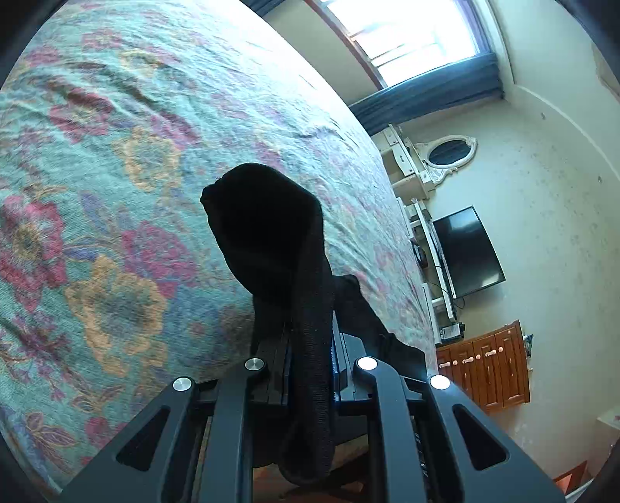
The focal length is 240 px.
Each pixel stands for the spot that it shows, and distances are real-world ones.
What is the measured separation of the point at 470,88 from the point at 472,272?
263.2 centimetres

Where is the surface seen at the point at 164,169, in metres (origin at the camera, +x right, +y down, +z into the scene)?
(-0.150, -0.092, 0.197)

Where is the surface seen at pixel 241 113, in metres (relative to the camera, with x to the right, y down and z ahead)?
(-0.123, -0.256, 0.348)

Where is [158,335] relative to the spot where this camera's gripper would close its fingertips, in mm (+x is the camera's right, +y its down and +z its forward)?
(-117, 24, 18)

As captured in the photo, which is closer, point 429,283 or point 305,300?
point 305,300

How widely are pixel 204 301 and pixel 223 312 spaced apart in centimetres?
2.1

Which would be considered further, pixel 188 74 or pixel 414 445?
pixel 188 74

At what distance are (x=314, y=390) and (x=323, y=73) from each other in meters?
3.311

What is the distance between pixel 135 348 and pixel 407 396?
17.3cm

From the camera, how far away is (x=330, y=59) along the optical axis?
218.2 cm

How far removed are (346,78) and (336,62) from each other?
278mm

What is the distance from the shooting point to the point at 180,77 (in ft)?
0.816

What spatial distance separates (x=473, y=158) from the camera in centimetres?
226.4

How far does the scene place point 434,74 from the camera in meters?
2.066

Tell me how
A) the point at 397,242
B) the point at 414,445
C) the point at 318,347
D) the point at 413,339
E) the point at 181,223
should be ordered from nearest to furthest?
1. the point at 414,445
2. the point at 318,347
3. the point at 181,223
4. the point at 413,339
5. the point at 397,242

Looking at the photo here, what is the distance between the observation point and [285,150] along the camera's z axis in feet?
1.407

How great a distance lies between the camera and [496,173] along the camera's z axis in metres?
2.007

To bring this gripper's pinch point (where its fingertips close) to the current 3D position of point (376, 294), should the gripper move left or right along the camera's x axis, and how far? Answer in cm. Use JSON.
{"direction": "right", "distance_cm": 15.1}

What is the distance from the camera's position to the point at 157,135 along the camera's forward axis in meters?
0.200

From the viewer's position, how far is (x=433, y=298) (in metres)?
1.870

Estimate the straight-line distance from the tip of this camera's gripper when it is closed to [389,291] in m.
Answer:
0.553

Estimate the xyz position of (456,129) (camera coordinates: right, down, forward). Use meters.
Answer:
(2.021, -1.816, 2.517)

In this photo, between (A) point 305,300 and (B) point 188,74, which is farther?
(B) point 188,74

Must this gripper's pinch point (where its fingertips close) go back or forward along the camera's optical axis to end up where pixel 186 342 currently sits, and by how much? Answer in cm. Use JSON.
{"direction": "forward", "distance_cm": 3.6}

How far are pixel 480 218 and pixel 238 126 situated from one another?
255.4 centimetres

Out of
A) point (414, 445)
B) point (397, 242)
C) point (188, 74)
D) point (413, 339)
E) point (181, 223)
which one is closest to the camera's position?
point (414, 445)

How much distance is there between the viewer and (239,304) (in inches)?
8.88
